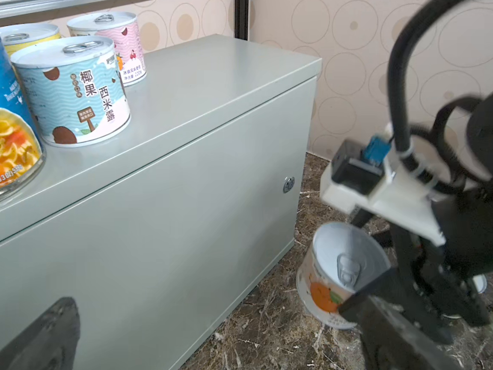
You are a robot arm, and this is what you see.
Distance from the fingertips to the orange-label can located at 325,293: twenty-one centimetres.
